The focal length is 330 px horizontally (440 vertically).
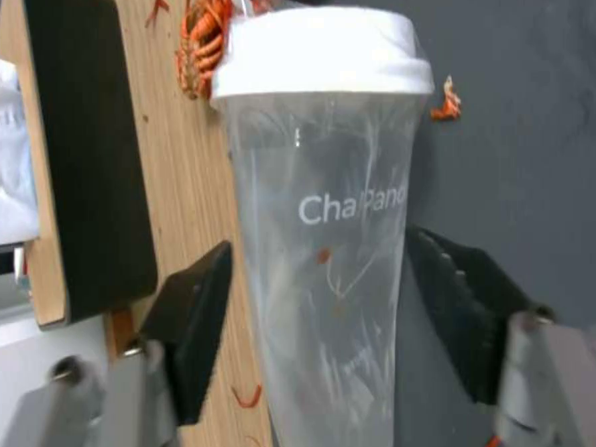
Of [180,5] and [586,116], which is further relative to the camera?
[180,5]

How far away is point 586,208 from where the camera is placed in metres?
0.145

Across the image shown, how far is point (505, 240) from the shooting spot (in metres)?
0.163

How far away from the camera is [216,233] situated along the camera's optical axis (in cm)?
28.8

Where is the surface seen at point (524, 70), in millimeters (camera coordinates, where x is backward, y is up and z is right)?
(-153, 53, 105)

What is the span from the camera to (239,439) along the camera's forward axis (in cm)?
29.7

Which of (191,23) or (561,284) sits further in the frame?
(191,23)

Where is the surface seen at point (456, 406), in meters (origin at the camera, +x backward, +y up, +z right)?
(-0.184, -0.078, 0.089)

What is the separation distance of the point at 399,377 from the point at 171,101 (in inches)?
10.47

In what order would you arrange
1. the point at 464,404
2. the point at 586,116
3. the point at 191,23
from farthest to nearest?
the point at 191,23, the point at 464,404, the point at 586,116

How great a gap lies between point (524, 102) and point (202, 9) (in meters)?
0.237

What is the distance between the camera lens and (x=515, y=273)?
0.162m

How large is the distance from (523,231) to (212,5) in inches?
9.62

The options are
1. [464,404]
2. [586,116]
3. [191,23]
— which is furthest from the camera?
[191,23]

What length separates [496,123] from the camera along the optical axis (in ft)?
0.527

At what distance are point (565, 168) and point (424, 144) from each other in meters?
0.062

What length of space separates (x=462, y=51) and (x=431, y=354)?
0.407 feet

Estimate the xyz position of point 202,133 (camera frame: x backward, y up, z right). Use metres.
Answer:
(-0.288, 0.060, -0.084)

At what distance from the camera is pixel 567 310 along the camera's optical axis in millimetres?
152

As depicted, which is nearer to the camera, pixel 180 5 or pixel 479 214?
pixel 479 214

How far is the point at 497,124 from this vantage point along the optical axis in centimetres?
16.0

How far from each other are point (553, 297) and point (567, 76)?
0.075 m

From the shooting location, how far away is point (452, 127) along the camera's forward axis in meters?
0.172
